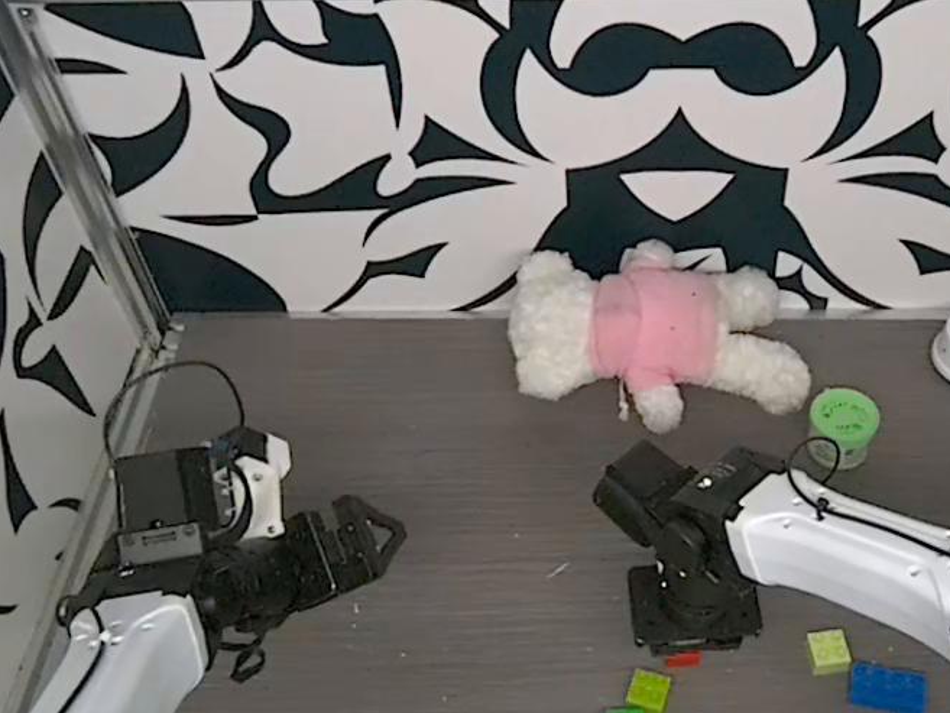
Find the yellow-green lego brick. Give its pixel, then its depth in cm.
(829, 650), 95.6 cm
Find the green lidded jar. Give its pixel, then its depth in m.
(846, 423), 1.077 m
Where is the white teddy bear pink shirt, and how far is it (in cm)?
(654, 326), 109.9 cm
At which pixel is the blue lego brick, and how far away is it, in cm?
(908, 699), 92.8 cm
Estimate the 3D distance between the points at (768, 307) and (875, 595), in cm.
63.4
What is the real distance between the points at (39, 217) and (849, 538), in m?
0.865
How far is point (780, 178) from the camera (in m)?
1.150
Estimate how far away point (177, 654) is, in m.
0.615
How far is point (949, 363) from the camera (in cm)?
116.7
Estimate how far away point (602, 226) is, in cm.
117.6
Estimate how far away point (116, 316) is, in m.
1.235
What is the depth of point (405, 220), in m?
1.177
